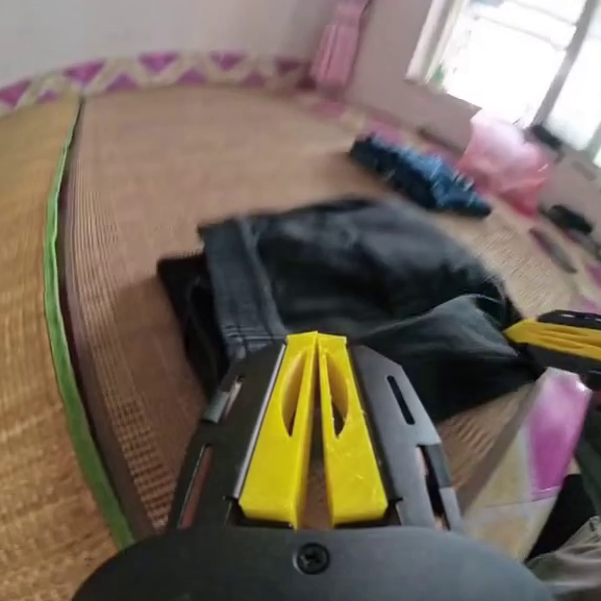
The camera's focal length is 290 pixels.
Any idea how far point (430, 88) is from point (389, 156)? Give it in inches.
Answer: approximately 54.5 inches
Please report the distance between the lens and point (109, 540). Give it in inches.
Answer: approximately 6.1 inches
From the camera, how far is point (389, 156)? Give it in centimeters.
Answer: approximately 75.0 centimeters
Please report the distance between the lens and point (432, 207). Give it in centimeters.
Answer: approximately 67.1 centimeters
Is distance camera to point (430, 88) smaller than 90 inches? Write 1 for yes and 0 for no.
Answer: 1
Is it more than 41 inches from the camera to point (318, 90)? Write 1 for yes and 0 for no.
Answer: 1
